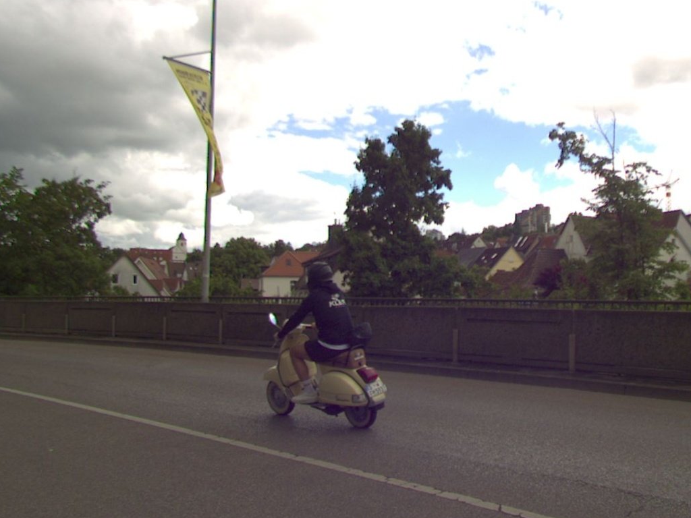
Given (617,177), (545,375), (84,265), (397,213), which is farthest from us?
(84,265)

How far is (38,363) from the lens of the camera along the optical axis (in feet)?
47.8

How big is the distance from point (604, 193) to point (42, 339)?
1555 cm

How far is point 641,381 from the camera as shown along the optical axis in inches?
334

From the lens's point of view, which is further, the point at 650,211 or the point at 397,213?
the point at 397,213

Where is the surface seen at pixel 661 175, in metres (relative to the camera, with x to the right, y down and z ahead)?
(8.76, -2.25, 17.79)

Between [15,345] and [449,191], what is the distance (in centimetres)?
1411

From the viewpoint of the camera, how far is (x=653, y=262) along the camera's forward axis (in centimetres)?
1780

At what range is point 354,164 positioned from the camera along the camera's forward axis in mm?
23403

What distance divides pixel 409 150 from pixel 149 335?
10.1 metres

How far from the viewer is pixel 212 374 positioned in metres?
11.8

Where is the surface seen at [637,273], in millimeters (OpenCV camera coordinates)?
(7041, 335, 15503)

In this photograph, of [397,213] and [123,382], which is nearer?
[123,382]

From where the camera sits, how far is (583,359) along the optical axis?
29.9 feet

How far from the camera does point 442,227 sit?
73.5 ft

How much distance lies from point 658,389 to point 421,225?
14.5 metres

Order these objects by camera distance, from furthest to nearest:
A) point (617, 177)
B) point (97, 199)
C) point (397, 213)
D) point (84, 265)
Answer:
1. point (97, 199)
2. point (84, 265)
3. point (397, 213)
4. point (617, 177)

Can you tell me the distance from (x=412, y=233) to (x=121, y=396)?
13.1 m

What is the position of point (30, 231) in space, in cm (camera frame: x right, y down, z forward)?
(-1375, -117, 3195)

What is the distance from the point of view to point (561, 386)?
8.79m

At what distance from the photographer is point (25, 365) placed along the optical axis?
1416cm

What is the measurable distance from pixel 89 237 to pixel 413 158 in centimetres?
1847

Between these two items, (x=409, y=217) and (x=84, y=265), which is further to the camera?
(x=84, y=265)
